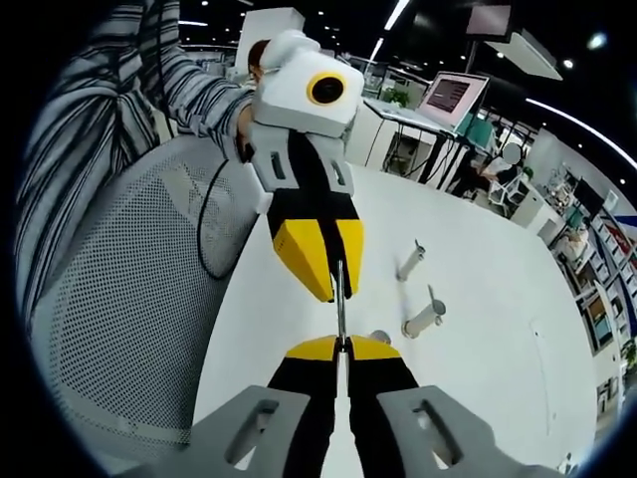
Question: The surface at <333, 323>: how much farther than the surface at <351, 243>? Reply in plain English.
Answer: The surface at <333, 323> is farther by 9.8 centimetres.

Question: Which is the more distant of the surface at <463, 188> and the surface at <276, 142>? Reply in plain English.
Answer: The surface at <463, 188>, it's more distant.

Question: Compute the norm of the vector from the surface at <351, 243> to the surface at <353, 273>. Reply in plain English.
Answer: My estimate is 1.8 centimetres.

